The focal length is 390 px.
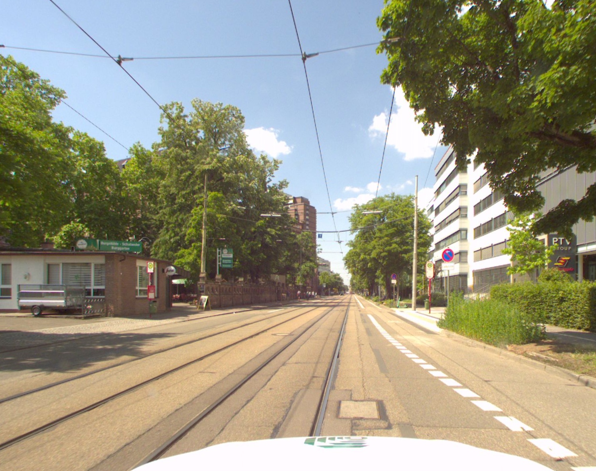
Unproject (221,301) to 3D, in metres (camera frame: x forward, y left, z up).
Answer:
(33.90, 6.52, -5.70)

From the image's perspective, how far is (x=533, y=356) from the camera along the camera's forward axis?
8.15 metres

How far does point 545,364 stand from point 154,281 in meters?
23.5

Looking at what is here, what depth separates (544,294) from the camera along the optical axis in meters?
16.2

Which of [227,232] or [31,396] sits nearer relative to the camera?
[31,396]

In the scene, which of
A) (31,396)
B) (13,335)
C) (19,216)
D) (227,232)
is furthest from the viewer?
(227,232)

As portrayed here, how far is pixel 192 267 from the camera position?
35712mm

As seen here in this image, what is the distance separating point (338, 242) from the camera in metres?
31.7

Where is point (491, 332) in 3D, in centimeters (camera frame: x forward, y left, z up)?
(1100, -587, -286)

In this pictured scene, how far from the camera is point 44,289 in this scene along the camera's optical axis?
20.0m

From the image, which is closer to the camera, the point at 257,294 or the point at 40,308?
the point at 40,308

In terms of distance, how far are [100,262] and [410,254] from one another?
26522 millimetres

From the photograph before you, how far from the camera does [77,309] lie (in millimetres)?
20143

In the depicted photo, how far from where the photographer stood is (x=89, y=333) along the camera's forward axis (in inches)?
583

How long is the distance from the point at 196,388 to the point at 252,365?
204 cm

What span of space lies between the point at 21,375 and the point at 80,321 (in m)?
13.0

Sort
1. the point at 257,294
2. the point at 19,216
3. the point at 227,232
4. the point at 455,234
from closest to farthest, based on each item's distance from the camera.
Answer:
the point at 19,216 → the point at 227,232 → the point at 257,294 → the point at 455,234

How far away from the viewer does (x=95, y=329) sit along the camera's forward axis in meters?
16.4

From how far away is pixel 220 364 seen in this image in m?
8.17

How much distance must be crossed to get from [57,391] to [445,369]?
22.3 feet

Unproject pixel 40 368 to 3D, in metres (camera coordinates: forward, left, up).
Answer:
(8.02, 5.15, -2.67)

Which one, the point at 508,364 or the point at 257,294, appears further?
the point at 257,294

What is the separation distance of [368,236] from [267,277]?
82.0 ft
